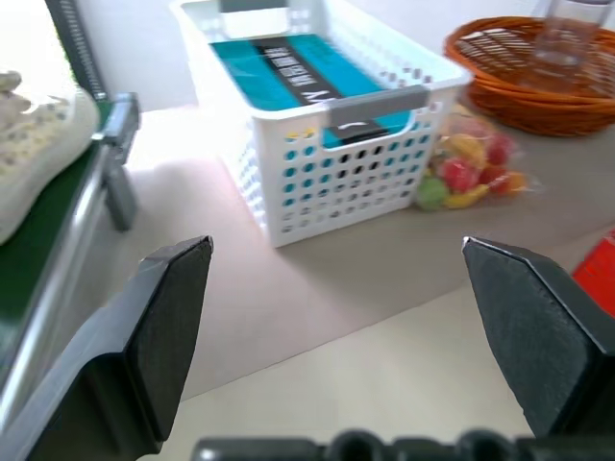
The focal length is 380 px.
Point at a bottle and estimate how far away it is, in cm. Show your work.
Location: (573, 21)
Edges: (541, 32), (588, 51)
Apparent size = sqrt((588 - 541)^2 + (51 - 32)^2) = 51 px
Physical size ≈ 6.1 cm
Distance from the camera = focal length * physical size / apparent size = 380 * 6.1 / 51 = 45.5 cm
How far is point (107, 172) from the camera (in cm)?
27.7
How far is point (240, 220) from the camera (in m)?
0.332
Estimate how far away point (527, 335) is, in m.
0.075
